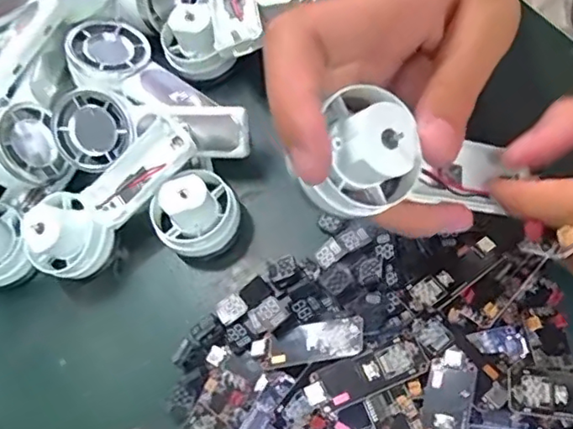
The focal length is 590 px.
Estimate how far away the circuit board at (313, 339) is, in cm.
26.1
